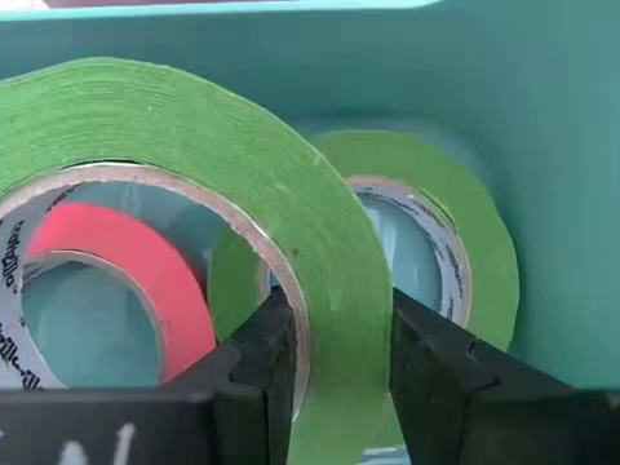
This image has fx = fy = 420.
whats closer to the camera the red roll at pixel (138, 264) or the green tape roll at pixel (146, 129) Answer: It's the green tape roll.
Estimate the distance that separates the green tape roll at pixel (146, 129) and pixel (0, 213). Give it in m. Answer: About 0.035 metres.
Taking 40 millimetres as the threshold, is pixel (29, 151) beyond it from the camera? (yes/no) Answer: yes
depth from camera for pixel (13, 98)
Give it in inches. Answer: Approximately 3.2 inches.
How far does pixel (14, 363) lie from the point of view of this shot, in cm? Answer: Its depth is about 10.5 centimetres.
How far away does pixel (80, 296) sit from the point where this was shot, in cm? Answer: 16.7 centimetres or so.
